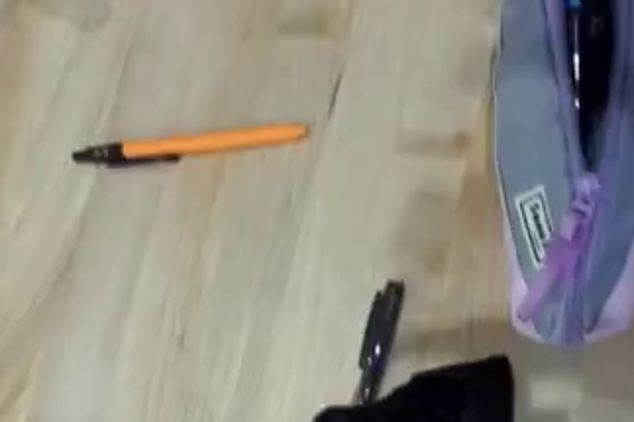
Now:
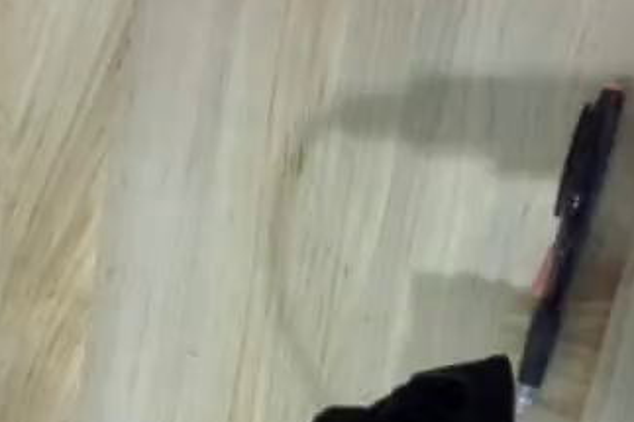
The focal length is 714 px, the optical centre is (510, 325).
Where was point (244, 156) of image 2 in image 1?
[142, 337]
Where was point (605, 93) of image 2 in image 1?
[389, 283]
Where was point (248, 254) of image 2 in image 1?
[139, 406]
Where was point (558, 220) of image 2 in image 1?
[362, 373]
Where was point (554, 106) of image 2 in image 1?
[357, 296]
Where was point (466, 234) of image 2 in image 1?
[297, 386]
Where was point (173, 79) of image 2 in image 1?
[98, 287]
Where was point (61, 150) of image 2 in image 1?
[13, 337]
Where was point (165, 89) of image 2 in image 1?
[92, 293]
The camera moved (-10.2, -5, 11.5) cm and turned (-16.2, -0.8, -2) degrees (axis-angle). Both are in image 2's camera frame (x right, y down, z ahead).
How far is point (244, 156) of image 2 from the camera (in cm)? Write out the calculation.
Same point in image 1: (142, 337)
Lens distortion: small
Without the rotation = (142, 337) rotated by (16.2, 0.8, 2) degrees = (144, 118)
Disparity in x = 144 - 244 = -100 px
Pixels from centre = 144 - 510 = -366 px
Depth = (focal length × move right - pixels from centre × move ahead) / disparity = (714 × (-10.2) - (-366) × 11.5) / (-100) = (-7282.8 - (-4209)) / (-100) = -3073.8 / (-100) = 30.7 cm
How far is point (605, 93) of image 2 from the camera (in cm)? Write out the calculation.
Same point in image 1: (389, 283)
Lens distortion: small
Without the rotation = (389, 283) rotated by (16.2, 0.8, 2) degrees = (398, 67)
Disparity in x = 398 - 605 = -207 px
Pixels from centre = 398 - 510 = -112 px
Depth = (focal length × move right - pixels from centre × move ahead) / disparity = (714 × (-10.2) - (-112) × 11.5) / (-207) = (-7282.8 - (-1288)) / (-207) = -5994.8 / (-207) = 29.0 cm
